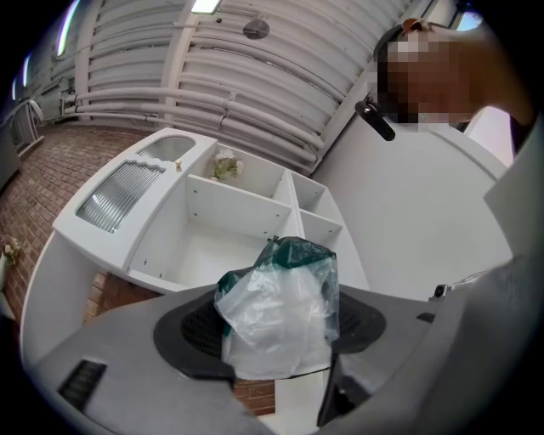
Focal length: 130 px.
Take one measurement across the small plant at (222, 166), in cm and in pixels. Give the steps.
Actual size: about 13.9 cm
Endpoints: (214, 158), (234, 178)
Size in pixels = sqrt((234 - 214)^2 + (178 - 158)^2) = 28 px
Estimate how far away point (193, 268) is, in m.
0.420
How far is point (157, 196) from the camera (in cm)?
26.0
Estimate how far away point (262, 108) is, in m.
1.197
